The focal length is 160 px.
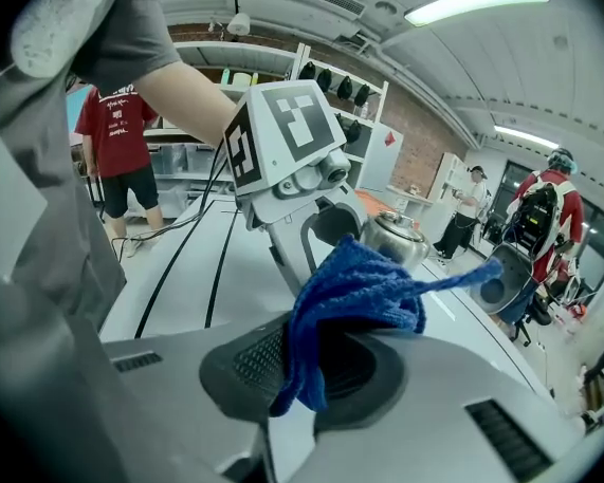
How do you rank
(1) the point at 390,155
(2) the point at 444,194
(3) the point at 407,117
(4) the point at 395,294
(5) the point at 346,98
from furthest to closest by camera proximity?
(2) the point at 444,194
(3) the point at 407,117
(1) the point at 390,155
(5) the point at 346,98
(4) the point at 395,294

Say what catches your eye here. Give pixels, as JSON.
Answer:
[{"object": "blue knitted cloth", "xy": [354, 288]}]

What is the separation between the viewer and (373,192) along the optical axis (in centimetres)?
207.5

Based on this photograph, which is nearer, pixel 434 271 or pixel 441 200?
pixel 434 271

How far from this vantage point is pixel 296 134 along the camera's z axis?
3.98 inches

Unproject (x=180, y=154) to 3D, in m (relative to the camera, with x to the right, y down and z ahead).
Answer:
(-1.187, -0.817, 1.224)

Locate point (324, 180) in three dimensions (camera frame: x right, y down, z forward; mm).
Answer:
(20, -56, 138)

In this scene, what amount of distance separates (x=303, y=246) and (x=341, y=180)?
0.07 m

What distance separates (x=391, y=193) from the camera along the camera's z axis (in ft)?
7.34

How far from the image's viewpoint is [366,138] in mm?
1607

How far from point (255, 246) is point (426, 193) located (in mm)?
4335

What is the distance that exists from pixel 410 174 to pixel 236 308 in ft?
12.33

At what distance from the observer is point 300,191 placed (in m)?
0.13

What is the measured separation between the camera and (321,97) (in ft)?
0.35

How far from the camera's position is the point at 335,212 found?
7.06 inches

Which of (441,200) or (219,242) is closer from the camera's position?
(219,242)

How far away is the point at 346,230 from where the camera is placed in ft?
0.62

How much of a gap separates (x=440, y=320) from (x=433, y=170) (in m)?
4.19
